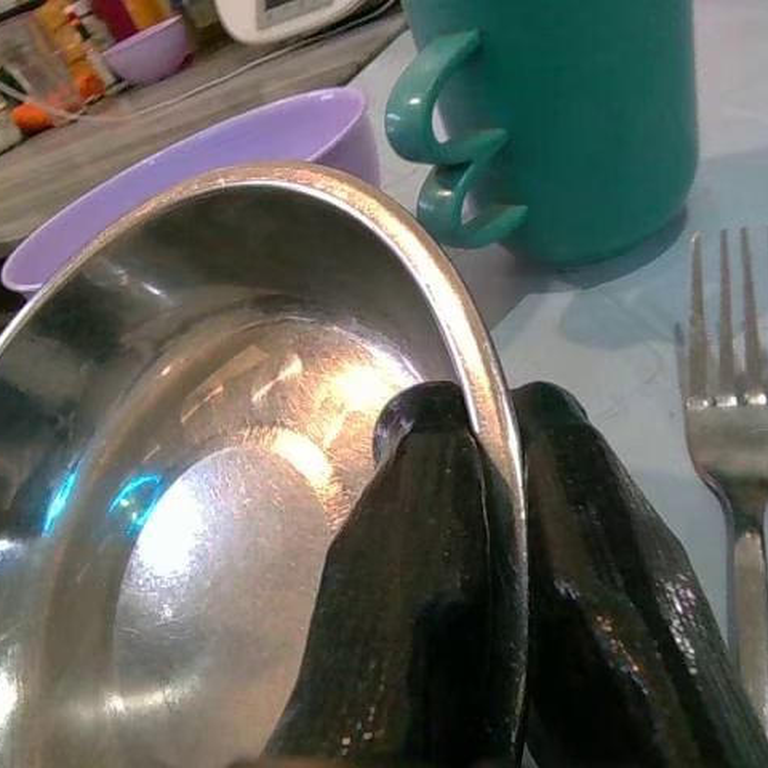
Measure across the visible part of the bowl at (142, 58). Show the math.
Actual size ≈ 12.0 cm
Edge pixels: (115, 72), (187, 37)
Apparent size = sqrt((187 - 115)^2 + (72 - 37)^2) = 80 px
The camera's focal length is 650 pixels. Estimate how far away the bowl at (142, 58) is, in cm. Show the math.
Depth = focal length * actual size / apparent size = 650 * 12.0 / 80 = 97.5 cm
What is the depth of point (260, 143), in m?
0.280
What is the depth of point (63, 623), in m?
0.156
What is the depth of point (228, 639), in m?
0.132
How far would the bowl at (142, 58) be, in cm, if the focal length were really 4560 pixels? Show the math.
Depth = focal length * actual size / apparent size = 4560 * 12.0 / 80 = 684.0 cm
